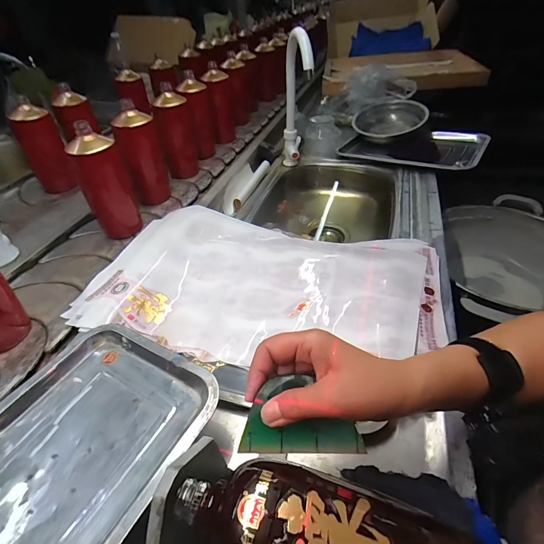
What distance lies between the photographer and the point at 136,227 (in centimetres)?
67.3

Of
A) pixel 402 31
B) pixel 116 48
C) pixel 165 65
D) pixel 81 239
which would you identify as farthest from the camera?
pixel 402 31

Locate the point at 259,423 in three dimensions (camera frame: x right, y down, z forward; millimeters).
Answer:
(-9, 114, 253)

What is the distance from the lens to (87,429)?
0.346 metres

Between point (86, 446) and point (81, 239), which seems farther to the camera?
point (81, 239)

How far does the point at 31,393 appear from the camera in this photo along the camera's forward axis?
1.244 ft

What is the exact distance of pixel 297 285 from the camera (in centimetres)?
54.8

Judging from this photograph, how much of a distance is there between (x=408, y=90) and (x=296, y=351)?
106.3cm

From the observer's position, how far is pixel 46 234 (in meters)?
0.686

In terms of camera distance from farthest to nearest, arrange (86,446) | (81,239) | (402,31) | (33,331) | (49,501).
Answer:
(402,31)
(81,239)
(33,331)
(86,446)
(49,501)

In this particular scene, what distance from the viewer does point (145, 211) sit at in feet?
2.404

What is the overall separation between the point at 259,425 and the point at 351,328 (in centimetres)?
25.2

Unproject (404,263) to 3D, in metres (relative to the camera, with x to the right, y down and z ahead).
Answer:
(0.215, -0.013, 0.546)

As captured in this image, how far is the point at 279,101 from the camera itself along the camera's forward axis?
1254 millimetres

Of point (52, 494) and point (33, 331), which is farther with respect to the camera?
point (33, 331)

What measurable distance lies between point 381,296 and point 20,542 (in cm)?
47.1

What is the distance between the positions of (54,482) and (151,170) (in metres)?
0.588

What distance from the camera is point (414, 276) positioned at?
0.530 metres

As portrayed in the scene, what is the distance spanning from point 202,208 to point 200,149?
0.271 meters

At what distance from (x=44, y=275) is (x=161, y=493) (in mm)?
510

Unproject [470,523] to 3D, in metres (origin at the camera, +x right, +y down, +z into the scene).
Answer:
(0.149, 0.189, 0.253)

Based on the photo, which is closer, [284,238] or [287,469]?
[287,469]

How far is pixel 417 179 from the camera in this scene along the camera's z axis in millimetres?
816
